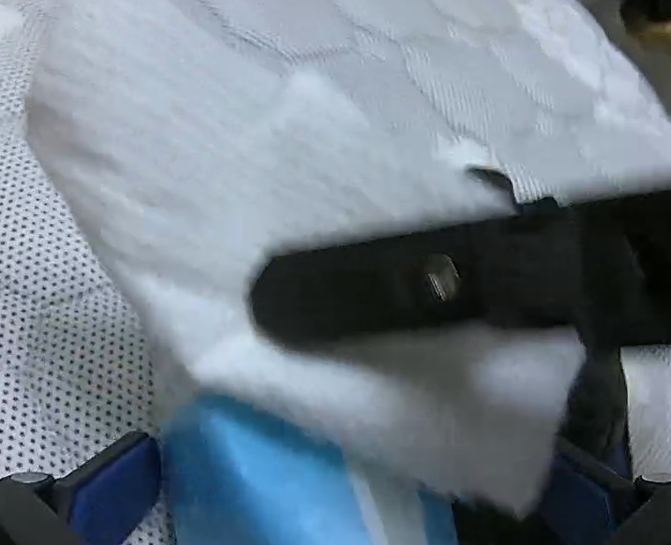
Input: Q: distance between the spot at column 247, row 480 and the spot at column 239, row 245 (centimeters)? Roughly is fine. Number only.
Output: 4
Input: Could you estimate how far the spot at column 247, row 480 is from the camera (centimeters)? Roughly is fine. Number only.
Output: 11
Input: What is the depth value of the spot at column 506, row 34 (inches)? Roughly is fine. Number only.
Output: 15
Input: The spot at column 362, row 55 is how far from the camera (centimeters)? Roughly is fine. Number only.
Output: 30
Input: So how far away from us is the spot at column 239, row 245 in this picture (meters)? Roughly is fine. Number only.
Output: 0.12
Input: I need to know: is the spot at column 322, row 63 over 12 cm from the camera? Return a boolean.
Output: true
